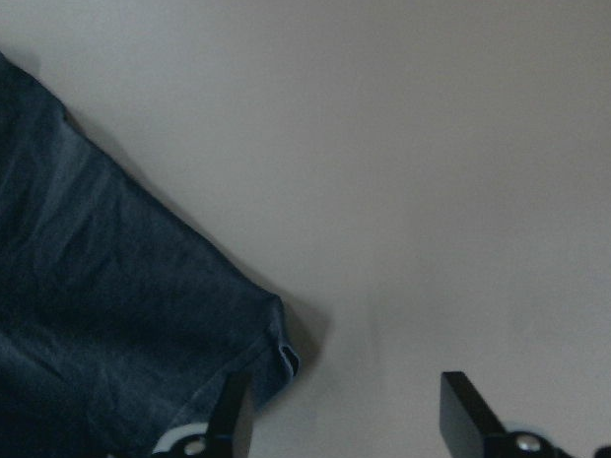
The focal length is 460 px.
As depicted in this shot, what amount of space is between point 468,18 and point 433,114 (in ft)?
0.170

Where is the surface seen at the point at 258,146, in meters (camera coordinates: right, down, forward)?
(-0.023, -0.041, 0.223)

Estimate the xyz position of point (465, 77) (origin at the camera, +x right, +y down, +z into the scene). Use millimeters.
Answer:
(73, -69, 207)

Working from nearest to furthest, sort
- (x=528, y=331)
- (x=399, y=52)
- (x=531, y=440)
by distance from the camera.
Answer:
(x=531, y=440), (x=528, y=331), (x=399, y=52)

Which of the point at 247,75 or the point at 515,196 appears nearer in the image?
the point at 515,196

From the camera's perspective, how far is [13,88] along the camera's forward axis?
0.264 metres

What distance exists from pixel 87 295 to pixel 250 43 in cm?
15.5

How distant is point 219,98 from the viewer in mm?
233

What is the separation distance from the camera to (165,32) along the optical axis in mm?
251

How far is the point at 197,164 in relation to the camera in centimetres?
22.8

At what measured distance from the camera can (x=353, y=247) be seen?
205 mm

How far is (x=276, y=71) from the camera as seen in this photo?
0.753ft

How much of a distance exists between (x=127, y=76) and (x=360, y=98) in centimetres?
12.9

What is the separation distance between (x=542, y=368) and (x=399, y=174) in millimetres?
100

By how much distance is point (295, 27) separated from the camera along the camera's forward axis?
234 millimetres

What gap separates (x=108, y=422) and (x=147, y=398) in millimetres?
24

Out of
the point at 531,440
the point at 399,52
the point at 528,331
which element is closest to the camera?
the point at 531,440

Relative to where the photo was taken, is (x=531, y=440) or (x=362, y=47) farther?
(x=362, y=47)

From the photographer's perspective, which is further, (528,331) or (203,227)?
(203,227)

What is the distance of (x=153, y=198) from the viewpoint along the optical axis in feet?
0.792

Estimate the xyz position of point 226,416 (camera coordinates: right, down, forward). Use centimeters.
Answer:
(-2.0, 4.7, 11.5)

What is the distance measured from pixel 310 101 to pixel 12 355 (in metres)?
0.196

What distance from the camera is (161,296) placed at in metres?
0.230
